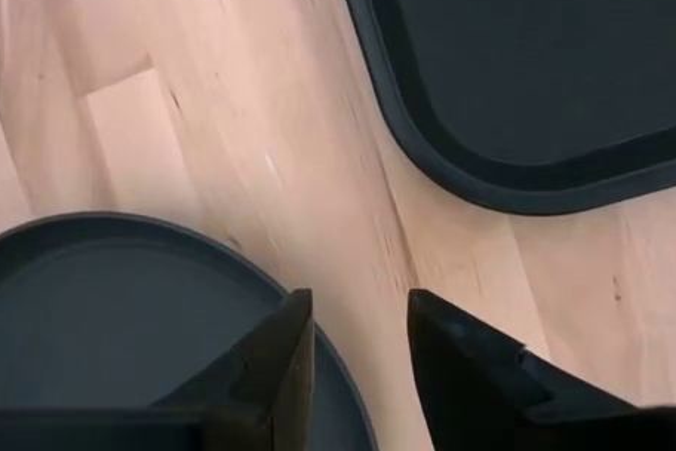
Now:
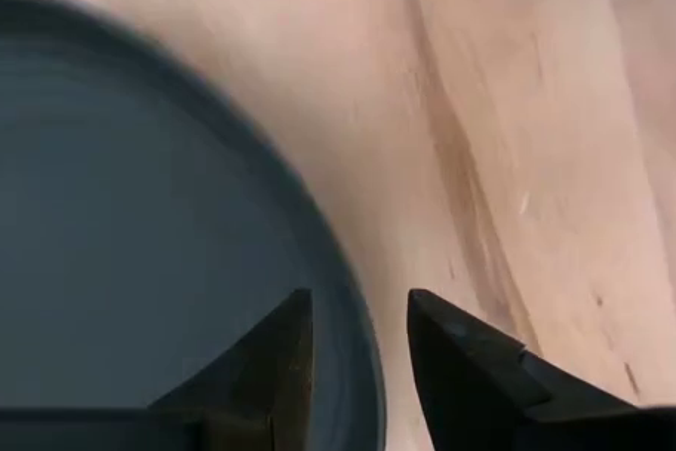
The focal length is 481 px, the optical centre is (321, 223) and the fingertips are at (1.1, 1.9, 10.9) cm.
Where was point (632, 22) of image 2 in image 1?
[530, 258]
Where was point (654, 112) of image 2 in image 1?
[549, 313]
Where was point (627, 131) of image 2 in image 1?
[534, 321]
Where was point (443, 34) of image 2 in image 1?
[420, 255]
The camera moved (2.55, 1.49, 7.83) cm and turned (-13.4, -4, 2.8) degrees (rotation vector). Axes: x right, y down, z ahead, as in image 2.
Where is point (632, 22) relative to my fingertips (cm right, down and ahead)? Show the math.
In image 1: (530, 258)
Lens distortion: small
Corrected for the turn = (530, 258) rotated by (13.4, 4, -2.8) degrees = (573, 132)
Parallax in y = 132 - 22 = 110 px
Pixels from centre = 132 - 223 = -91 px
Depth = (focal length · move down - pixels from centre · move ahead) / parallax = (481 · 1.49 - (-91) · 7.83) / 110 = (716.69 - (-712.53)) / 110 = 1429.22 / 110 = 13.0 cm
Right of the camera = (x - centre x) · depth / focal length = (632 - 321) · 13.0 / 481 = 8.4 cm
Down from the camera = (y - centre y) · depth / focal length = (22 - 223) · 13.0 / 481 = -5.4 cm
Offset = (right, down, depth) - fingertips = (8.4, -5.4, 13.0) - (1.1, 1.9, 10.9) = (7.3, -7.3, 2.1) cm
Between the fingers? no
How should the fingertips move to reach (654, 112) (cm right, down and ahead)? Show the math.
In image 1: (549, 313)
Lens distortion: small
Corrected for the turn = (549, 313) rotated by (13.4, 4, -2.8) degrees = (590, 188)
Parallax in y = 188 - 112 = 76 px
Pixels from centre = 188 - 223 = -35 px
Depth = (focal length · move down - pixels from centre · move ahead) / parallax = (481 · 1.49 - (-35) · 7.83) / 76 = (716.69 - (-274.05)) / 76 = 990.74 / 76 = 13.0 cm
Right of the camera = (x - centre x) · depth / focal length = (654 - 321) · 13.0 / 481 = 9.0 cm
Down from the camera = (y - centre y) · depth / focal length = (112 - 223) · 13.0 / 481 = -3.0 cm
Offset = (right, down, depth) - fingertips = (9.0, -3.0, 13.0) - (1.1, 1.9, 10.9) = (7.9, -4.9, 2.1) cm
Between the fingers? no
